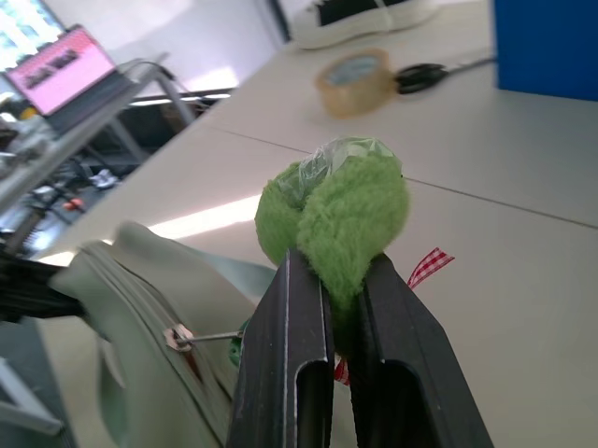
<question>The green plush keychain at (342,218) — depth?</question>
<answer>7.3 centimetres.</answer>
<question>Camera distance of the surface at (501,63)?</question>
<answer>39.1 centimetres.</answer>
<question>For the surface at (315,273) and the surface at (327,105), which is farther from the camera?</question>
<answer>The surface at (327,105).</answer>
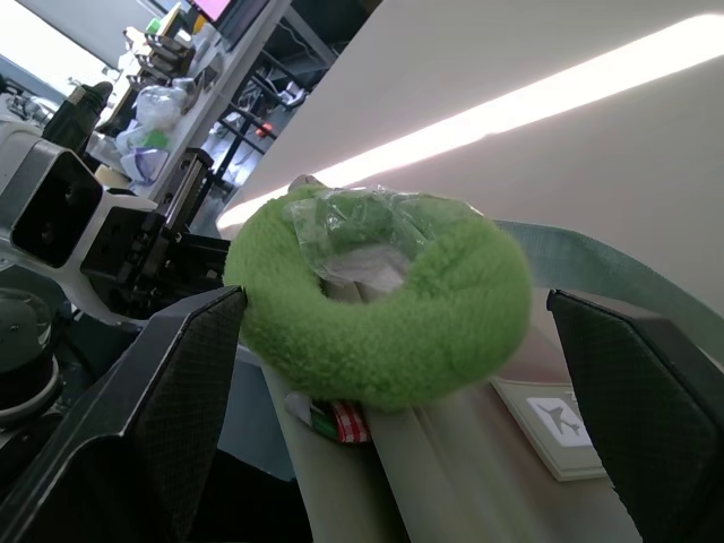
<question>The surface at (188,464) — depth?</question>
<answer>6.9 centimetres.</answer>
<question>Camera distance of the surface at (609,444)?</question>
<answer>8.0 centimetres.</answer>
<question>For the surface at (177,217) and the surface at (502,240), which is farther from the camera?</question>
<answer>The surface at (177,217).</answer>
